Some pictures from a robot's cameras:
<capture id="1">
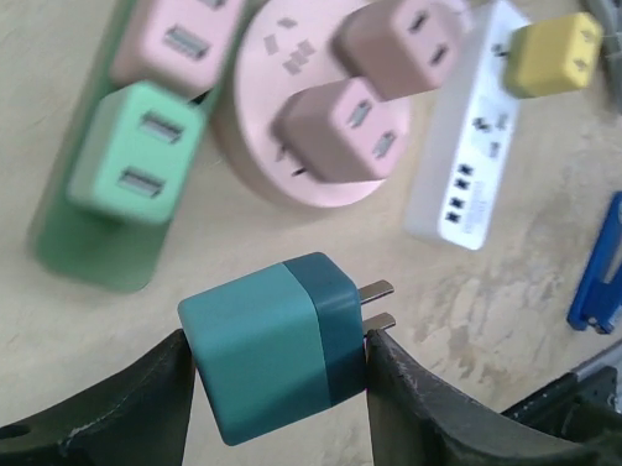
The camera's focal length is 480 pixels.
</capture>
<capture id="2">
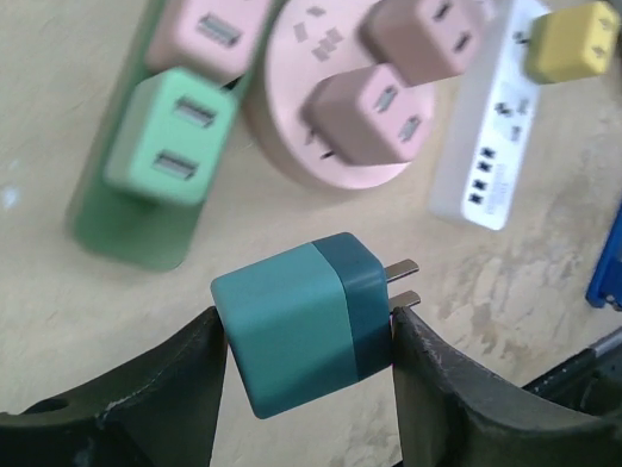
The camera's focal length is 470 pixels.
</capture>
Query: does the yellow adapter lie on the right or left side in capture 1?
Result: Right.
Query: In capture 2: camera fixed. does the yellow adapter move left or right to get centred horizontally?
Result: Left.
